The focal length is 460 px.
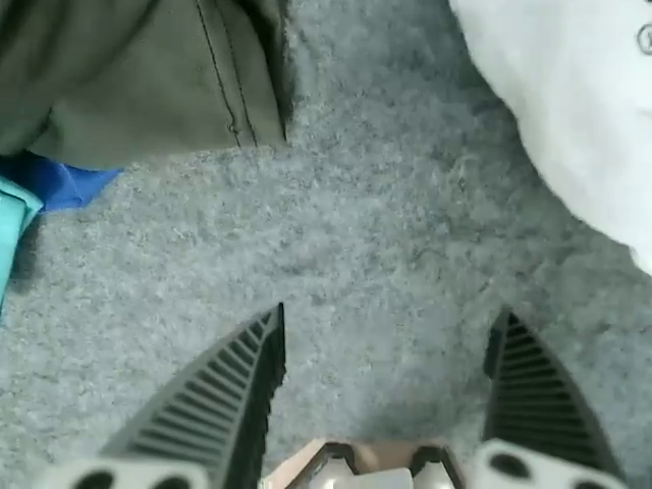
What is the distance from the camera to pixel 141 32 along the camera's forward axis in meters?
0.13

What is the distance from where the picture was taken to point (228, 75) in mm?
141

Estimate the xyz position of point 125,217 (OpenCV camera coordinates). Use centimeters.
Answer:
(-7.3, -0.9, 17.6)

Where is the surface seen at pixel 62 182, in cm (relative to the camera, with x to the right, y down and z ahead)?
(-8.8, -2.0, 16.1)

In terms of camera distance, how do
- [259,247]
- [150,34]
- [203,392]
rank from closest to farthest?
[203,392] < [150,34] < [259,247]

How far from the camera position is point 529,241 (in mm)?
200

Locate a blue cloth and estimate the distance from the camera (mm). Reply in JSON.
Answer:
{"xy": [62, 177], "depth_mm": 160}

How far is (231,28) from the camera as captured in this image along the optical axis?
13.7 cm

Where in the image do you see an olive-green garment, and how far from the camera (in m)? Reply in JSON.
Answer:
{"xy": [131, 70], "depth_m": 0.137}

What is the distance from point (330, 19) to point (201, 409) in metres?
0.13

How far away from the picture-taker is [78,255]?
0.18 m

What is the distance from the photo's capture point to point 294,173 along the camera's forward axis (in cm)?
17.6

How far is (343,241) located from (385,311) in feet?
0.13

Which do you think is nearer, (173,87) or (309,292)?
(173,87)

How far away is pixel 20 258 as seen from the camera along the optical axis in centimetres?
18.0

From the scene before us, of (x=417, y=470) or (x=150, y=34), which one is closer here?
(x=150, y=34)

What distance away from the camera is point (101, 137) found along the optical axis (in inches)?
5.78

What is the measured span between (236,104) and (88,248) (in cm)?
8.6

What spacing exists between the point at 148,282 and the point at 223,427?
0.12 m
